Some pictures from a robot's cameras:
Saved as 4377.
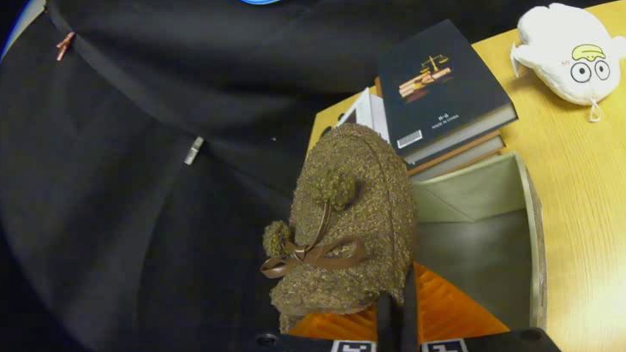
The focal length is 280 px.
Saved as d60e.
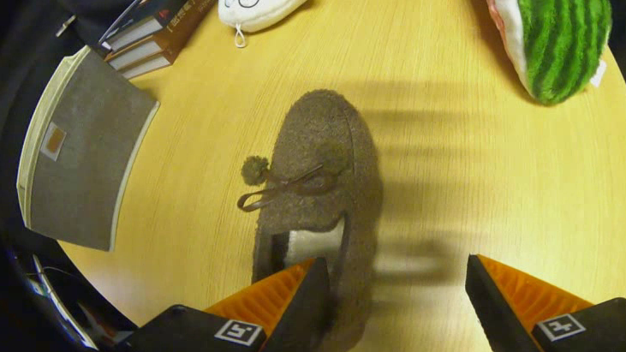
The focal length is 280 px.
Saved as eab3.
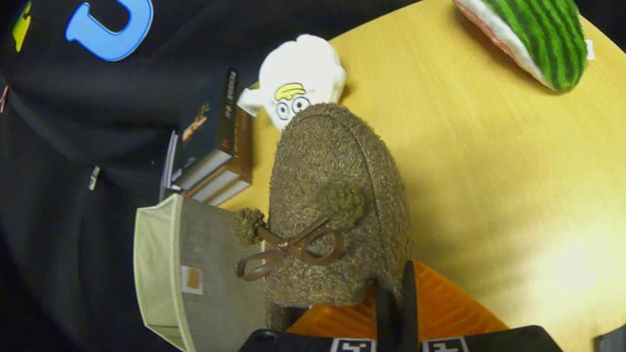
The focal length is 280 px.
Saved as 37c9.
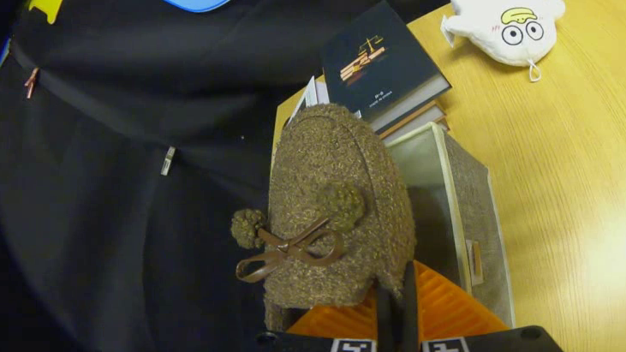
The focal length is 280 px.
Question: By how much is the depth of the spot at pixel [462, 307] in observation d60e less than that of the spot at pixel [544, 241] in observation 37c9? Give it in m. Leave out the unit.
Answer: 0.062

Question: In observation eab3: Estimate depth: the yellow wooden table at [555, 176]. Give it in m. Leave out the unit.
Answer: 0.220

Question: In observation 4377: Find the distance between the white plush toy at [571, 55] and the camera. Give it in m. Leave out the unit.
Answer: 0.212

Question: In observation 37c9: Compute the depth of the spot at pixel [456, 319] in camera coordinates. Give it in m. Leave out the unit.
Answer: 0.080

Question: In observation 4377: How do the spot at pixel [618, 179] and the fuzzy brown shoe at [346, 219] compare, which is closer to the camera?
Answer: fuzzy brown shoe at [346, 219]

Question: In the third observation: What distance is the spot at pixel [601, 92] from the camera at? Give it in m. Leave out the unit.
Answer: 0.194

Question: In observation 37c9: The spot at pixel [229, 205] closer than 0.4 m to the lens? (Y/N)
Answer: N

